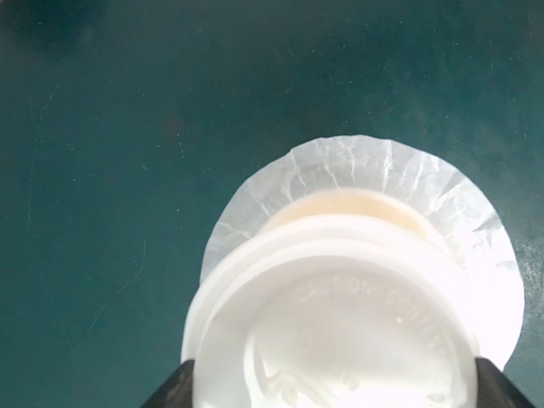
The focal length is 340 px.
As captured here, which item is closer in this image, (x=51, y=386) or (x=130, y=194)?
(x=130, y=194)

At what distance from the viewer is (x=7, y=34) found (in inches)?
13.37

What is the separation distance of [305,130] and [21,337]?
344 millimetres

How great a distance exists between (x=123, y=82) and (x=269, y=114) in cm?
13.1

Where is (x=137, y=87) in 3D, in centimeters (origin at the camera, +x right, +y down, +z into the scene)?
(-11.2, -9.5, 31.9)

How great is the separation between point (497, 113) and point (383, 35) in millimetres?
111

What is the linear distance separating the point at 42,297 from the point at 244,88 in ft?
0.906

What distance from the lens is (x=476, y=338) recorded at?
3.34 inches

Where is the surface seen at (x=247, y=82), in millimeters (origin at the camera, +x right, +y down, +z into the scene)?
(-18, -97, 294)

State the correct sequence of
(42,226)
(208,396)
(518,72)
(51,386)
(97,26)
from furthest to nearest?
(51,386)
(42,226)
(97,26)
(518,72)
(208,396)

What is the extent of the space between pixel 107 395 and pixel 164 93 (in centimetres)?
28.5

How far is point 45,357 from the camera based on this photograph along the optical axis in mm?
389

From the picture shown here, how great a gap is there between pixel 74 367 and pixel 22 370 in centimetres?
5.7

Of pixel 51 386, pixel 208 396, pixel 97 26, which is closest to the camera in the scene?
pixel 208 396

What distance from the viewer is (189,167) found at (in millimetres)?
319

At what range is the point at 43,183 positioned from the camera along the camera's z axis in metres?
0.357

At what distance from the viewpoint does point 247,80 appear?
29.4 centimetres

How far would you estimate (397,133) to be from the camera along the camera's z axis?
269 mm

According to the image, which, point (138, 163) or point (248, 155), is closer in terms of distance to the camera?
point (248, 155)

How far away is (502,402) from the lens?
0.073 m

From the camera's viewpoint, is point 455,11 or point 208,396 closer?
point 208,396

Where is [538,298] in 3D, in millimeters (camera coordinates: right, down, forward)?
(232, 78, 260)

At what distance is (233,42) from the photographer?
0.292 metres
